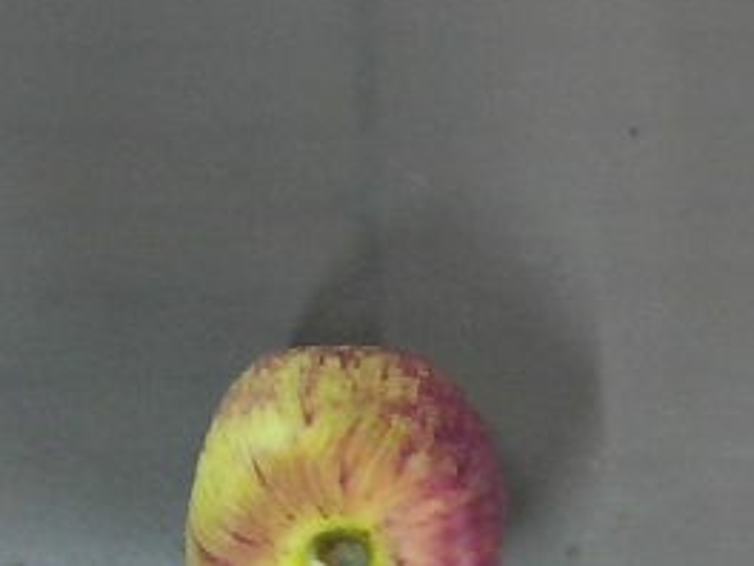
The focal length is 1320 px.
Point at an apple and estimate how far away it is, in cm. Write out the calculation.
Location: (349, 490)
Edges: (187, 525), (501, 525)
Span in pixels = 501 − 187 = 314 px
Real span ≈ 6.1 cm
Depth = focal length × real span / span in pixels = 1320 × 6.1 / 314 = 25.6 cm
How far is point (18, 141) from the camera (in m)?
0.315
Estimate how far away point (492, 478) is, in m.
0.268
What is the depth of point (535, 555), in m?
0.312
